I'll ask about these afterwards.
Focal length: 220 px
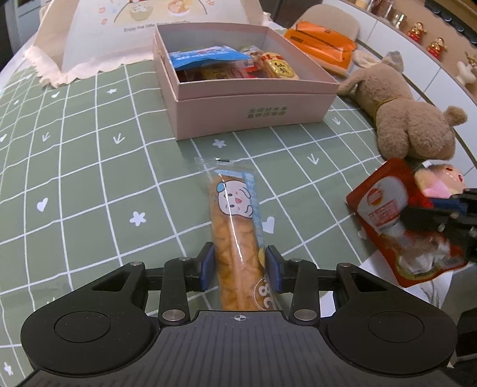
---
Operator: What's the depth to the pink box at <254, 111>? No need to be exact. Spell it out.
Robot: nine inches
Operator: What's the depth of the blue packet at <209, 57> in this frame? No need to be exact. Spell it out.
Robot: eight inches
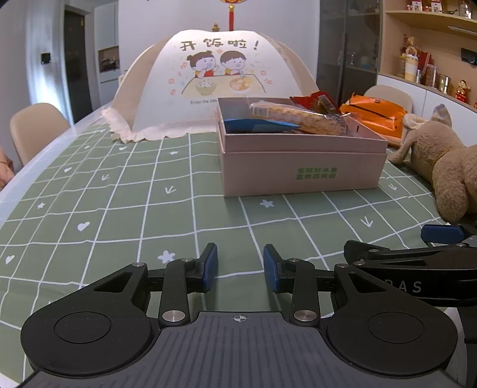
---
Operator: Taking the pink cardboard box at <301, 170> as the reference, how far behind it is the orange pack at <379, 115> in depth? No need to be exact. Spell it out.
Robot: seven inches
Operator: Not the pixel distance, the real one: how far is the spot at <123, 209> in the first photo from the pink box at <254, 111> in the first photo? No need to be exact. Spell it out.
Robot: six inches
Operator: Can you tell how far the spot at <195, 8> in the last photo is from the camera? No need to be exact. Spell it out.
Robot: fifty-four inches
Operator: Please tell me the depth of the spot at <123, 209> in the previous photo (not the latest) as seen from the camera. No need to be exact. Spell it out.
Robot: seven inches
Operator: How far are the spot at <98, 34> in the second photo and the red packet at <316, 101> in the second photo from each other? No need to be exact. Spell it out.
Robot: one hundred seventy-seven inches
